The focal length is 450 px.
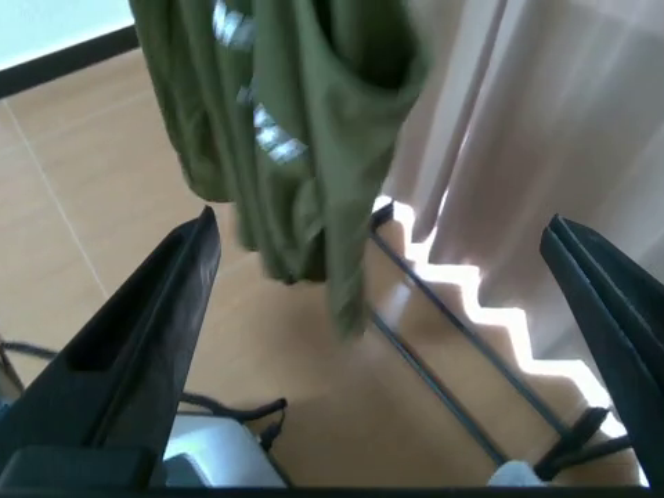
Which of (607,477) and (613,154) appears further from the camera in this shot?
(607,477)

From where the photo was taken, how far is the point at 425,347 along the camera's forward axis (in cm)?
110.3

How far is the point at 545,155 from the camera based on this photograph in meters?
0.78

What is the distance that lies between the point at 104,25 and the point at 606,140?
68.21 inches

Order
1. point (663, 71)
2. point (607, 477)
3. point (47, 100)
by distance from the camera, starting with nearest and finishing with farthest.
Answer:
1. point (663, 71)
2. point (607, 477)
3. point (47, 100)

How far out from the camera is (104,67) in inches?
65.99

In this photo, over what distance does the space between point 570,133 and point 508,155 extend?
137mm

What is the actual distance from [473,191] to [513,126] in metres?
0.21

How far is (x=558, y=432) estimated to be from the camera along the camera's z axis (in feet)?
3.23

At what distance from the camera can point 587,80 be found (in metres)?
0.65

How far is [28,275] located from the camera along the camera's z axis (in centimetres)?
124.2

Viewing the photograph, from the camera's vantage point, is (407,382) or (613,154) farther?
(407,382)

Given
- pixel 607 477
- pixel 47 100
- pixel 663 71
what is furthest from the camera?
pixel 47 100

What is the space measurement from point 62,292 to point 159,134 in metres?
0.58

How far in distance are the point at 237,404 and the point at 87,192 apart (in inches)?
31.88

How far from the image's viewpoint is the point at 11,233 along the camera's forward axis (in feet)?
4.31

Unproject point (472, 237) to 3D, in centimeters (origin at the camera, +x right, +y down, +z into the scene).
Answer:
(34.1, -2.7, 108.3)

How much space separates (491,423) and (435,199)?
1.773 feet

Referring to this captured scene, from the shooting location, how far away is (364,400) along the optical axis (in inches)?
41.16

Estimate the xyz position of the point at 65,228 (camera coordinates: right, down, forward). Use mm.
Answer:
(-765, -57, 1317)

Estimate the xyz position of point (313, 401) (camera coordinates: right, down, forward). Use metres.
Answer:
(-0.043, 0.356, 1.048)

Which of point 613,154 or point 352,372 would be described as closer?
point 613,154

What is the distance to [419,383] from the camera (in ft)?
3.48
